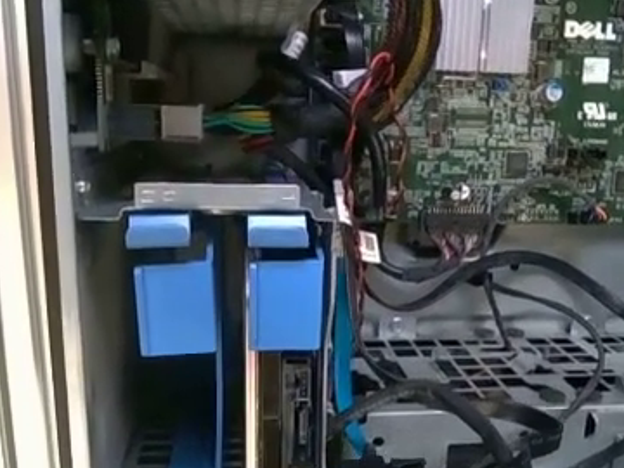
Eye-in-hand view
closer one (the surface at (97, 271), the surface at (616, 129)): the surface at (97, 271)
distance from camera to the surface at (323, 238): 194 millimeters
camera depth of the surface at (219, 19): 248 millimeters
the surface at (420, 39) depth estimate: 254 millimeters
